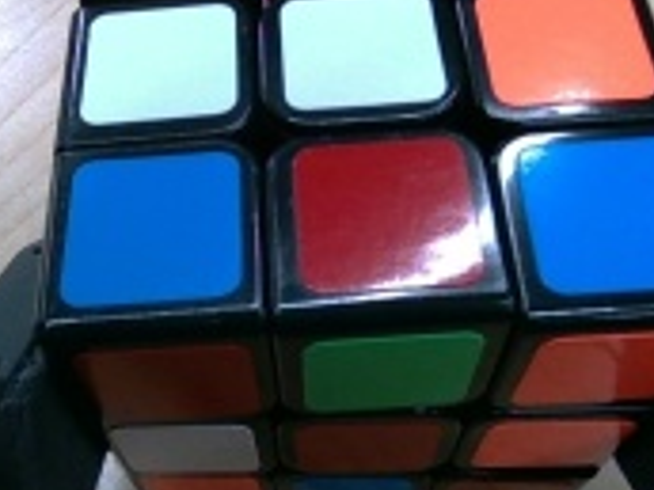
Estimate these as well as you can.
Which has the lower depth value, point (404, 396) or point (28, 17)?
point (404, 396)
Depth to the puzzle cube at pixel (378, 176), please. I need it in millimetres.
70
Compute the depth of point (271, 62) in camera coordinates. I need it in millimetres.
77
Distance of point (332, 393) from the lens? I need it in millimetres.
73
Depth estimate for point (309, 324), please. I need it in millimetres.
65
How far do you reckon the puzzle cube at pixel (378, 176) is from point (633, 305)? I need it in millimetres.
23
